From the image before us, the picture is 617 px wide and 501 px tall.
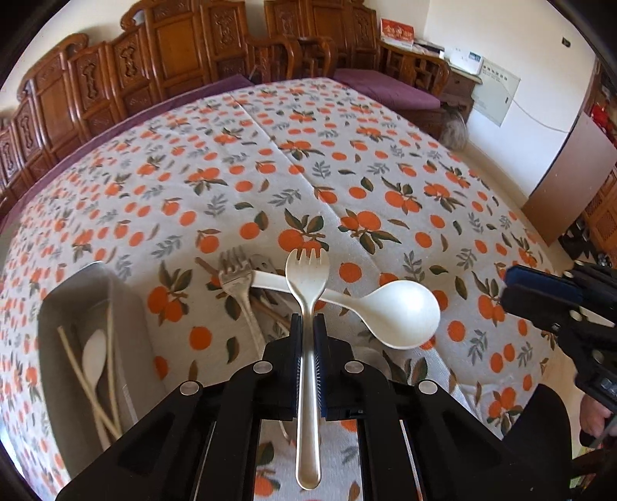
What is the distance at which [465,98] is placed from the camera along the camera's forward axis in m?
1.019

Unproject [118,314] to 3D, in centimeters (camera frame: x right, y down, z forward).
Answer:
(-14.0, 3.9, 13.1)

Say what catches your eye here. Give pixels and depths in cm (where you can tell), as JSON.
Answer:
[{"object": "metal fork", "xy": [237, 276], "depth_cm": 18.6}, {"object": "white plastic spoon", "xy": [401, 314], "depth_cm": 18.0}, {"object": "cream plastic fork", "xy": [307, 269], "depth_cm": 14.4}, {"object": "grey utensil box", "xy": [83, 331]}]

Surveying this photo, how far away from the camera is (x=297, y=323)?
4.41 inches

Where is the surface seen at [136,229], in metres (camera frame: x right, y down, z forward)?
(-0.206, -0.039, 0.229)

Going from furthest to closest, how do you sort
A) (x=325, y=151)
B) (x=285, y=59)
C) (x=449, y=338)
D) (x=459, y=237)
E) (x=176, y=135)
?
(x=285, y=59), (x=176, y=135), (x=325, y=151), (x=459, y=237), (x=449, y=338)

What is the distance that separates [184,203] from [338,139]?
242 mm

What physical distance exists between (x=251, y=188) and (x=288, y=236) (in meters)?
0.085

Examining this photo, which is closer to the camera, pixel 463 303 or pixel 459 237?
pixel 463 303

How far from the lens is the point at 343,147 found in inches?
12.56

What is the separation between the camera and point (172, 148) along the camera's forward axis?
1.048 ft

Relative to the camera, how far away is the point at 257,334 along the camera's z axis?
0.177 meters

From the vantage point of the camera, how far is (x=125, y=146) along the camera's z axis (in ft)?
1.133

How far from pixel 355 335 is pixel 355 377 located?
113mm

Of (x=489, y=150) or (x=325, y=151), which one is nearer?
(x=325, y=151)

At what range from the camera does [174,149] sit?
0.317 metres

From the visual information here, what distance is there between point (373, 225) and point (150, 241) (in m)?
0.245

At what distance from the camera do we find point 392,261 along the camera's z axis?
21.9 cm
